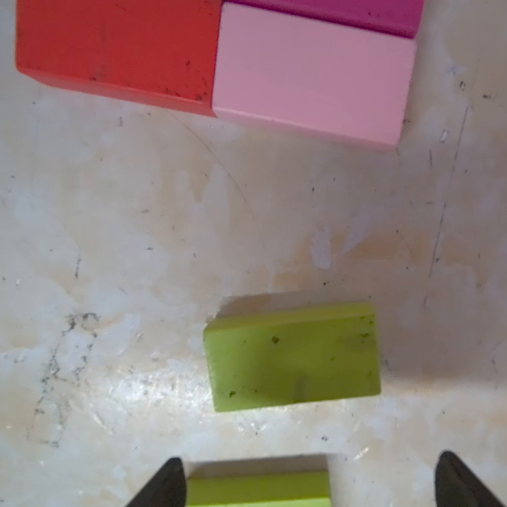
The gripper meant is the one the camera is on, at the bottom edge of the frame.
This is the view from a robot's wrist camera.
Q: Is the closest approach of the TCP's axis to the skewed magenta brick at (377, 1) within 49 millimetres? (yes/no)
A: No
Q: What is the fingertip distance to the red-orange brick at (114, 36)? Report lengths in mm. A rough figure will do.
A: About 134 millimetres straight-line.
Q: What's the approach-axis offset to the skewed magenta brick at (377, 1) from the fingertips? Report lengths in mm. A rough figure will do.
A: Close to 68 millimetres.
